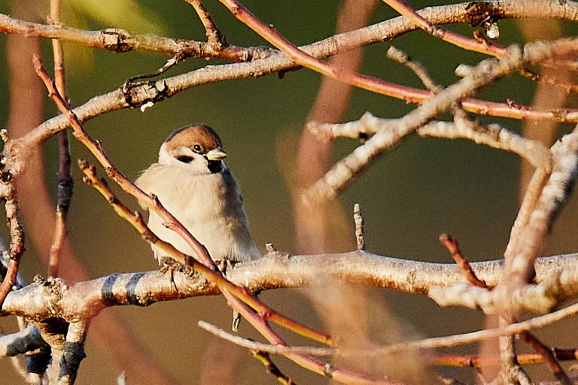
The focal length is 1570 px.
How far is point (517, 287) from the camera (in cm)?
78.4
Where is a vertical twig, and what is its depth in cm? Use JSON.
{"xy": [359, 227], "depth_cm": 110.9}
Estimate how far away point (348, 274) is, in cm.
111.8
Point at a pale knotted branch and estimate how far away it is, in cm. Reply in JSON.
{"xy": [429, 111], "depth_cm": 82.0}
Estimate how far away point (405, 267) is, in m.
1.130
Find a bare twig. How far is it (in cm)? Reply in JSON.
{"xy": [461, 260], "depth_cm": 87.8}
